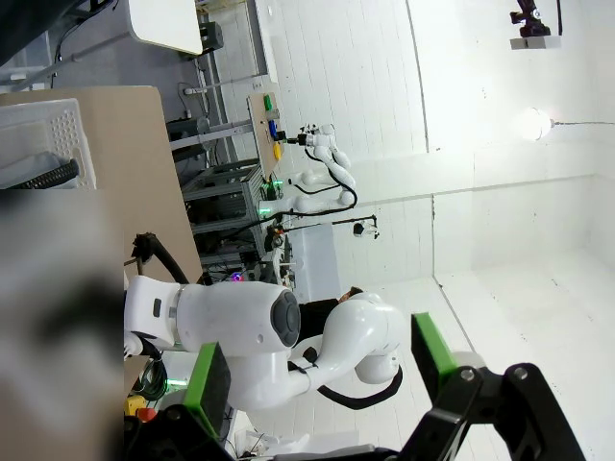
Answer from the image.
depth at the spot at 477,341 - 11.6ft
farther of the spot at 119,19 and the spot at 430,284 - The spot at 430,284
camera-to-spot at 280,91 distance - 13.7ft
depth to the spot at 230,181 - 9.1ft
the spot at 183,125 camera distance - 8.1ft
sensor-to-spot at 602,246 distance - 13.0ft
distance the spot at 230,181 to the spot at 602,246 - 17.4ft
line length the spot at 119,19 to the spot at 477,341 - 15.1ft
